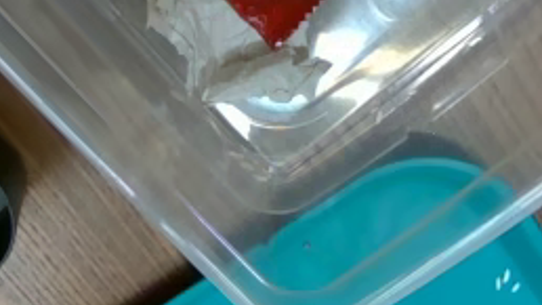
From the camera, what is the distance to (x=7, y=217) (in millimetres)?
265

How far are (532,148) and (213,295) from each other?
14.5 centimetres

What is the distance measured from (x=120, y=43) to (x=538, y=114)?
0.167 m

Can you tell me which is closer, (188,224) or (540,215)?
(188,224)

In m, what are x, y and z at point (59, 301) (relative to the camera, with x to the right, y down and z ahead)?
(-0.091, 0.064, 0.292)

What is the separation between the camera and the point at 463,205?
0.280 m

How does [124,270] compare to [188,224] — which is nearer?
[188,224]

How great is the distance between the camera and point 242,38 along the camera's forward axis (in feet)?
0.749

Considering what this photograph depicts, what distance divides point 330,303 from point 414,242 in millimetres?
104

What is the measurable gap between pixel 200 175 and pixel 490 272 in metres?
0.131

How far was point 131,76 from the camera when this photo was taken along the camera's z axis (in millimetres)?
256

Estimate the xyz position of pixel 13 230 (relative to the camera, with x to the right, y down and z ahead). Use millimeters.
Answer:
(-98, 30, 257)

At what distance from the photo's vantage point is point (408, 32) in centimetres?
26.1

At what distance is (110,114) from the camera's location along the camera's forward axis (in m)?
0.258

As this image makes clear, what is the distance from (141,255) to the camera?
287 mm

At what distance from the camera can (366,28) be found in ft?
0.853

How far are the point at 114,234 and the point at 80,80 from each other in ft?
0.224

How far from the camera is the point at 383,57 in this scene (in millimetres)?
264

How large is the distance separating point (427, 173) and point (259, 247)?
0.242 feet

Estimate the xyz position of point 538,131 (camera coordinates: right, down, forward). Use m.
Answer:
(0.107, -0.009, 0.278)
